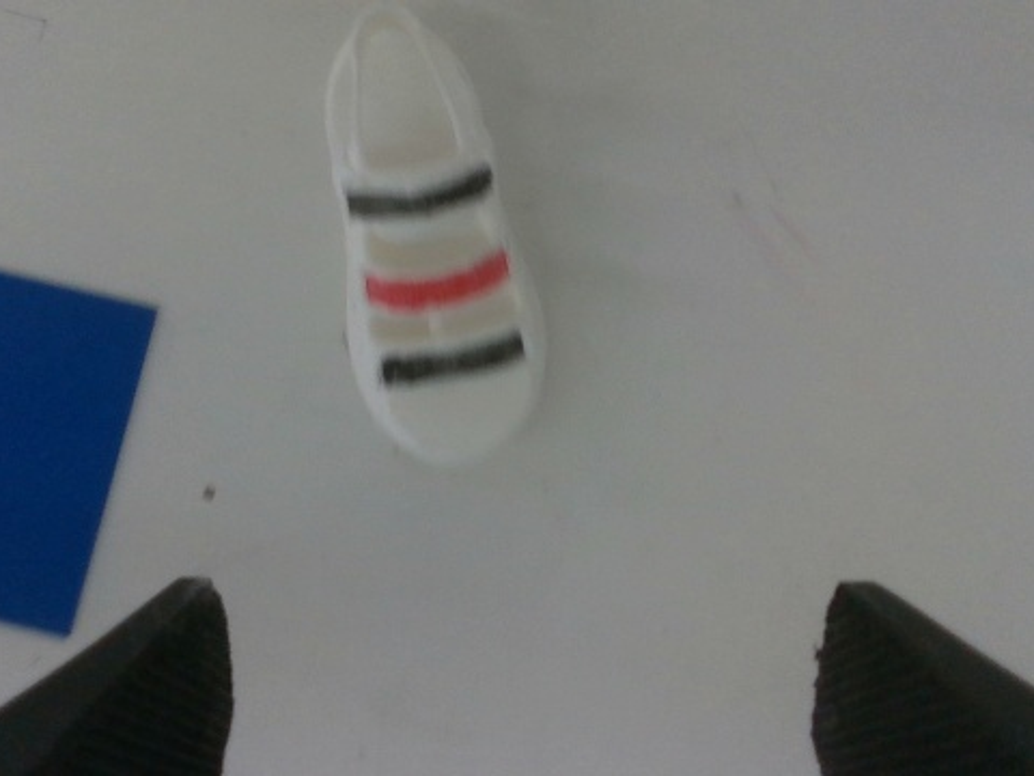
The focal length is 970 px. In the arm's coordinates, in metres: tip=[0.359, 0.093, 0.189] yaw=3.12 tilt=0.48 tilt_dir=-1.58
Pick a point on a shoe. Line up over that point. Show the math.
Shoe: at (442, 322)
Where the gripper would land: (499, 562)
Error right in the image ≈ -0.018 m
Error up in the image ≈ 0.070 m
Image right, in the arm's axes = (cos(yaw), sin(yaw)) = (cos(3.12), sin(3.12)) = (-1.000, 0.022)
Image up, in the arm's axes = (-sin(yaw), cos(yaw)) = (-0.022, -1.000)
Move = error right × image right + error up × image up = -0.018 × (-1.000, 0.022) + 0.070 × (-0.022, -1.000) = (0.016, -0.070) m
Goal = tip + move = (0.359, 0.093) + (0.016, -0.070) = (0.375, 0.023) m
Length of the move = √(0.016² + (-0.070)²) = 0.072 m
Lined up already (within 0.02 m)? 0.072 ≥ 0.02, so no
